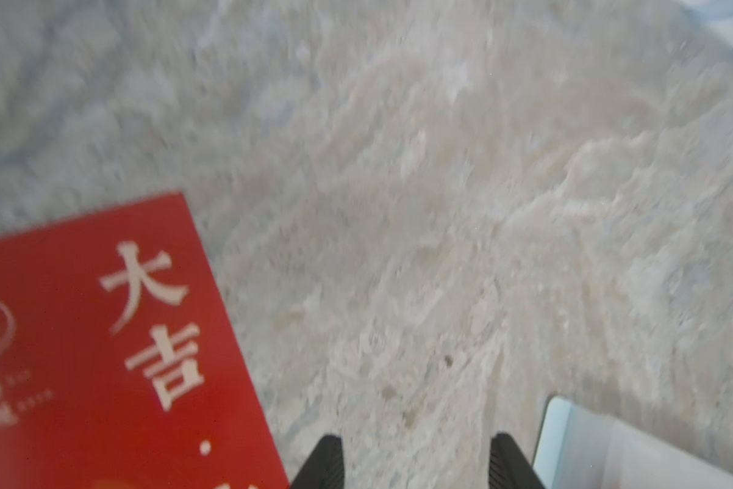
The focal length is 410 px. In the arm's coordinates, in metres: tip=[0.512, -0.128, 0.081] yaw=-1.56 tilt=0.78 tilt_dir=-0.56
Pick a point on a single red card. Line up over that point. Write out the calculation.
Single red card: at (30, 382)
Spot straight below the gripper: (341, 393)
Error right in the picture: about -0.086 m
Error up in the picture: about 0.012 m
Picture right, in the arm's axes = (cos(yaw), sin(yaw)) = (cos(-1.56), sin(-1.56)) = (0.011, -1.000)
Picture up, in the arm's axes = (-sin(yaw), cos(yaw)) = (1.000, 0.011)
Move = error right * picture right + error up * picture up = -0.086 * (0.011, -1.000) + 0.012 * (1.000, 0.011) = (0.011, 0.086) m
New position = tip + move = (0.512, -0.128) + (0.011, 0.086) = (0.523, -0.042) m
Length of the move = sqrt(0.011^2 + 0.086^2) = 0.087 m
Lined up to begin with (within 0.02 m)? 0.087 >= 0.02, so no
